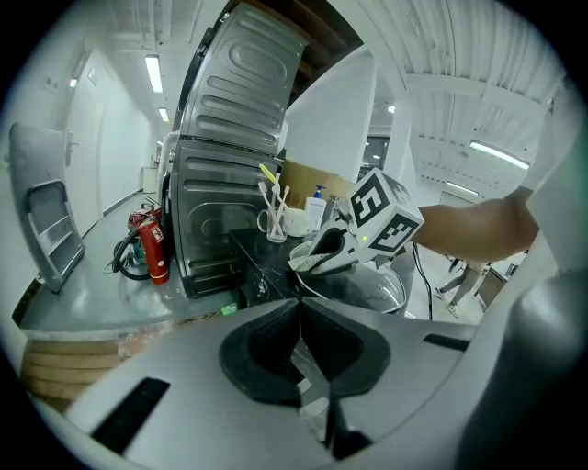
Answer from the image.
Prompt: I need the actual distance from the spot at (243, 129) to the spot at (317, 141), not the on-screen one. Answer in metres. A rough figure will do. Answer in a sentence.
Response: From the spot at (243, 129) to the spot at (317, 141) it is 1.21 m.

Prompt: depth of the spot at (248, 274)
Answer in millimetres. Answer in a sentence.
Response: The spot at (248, 274) appears at a camera distance of 339 mm.

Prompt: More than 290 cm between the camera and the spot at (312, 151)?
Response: nope

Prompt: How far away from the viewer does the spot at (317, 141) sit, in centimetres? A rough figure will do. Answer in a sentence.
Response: Measured from the camera, the spot at (317, 141) is 147 cm away.

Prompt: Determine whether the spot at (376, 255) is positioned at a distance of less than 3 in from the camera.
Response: nope

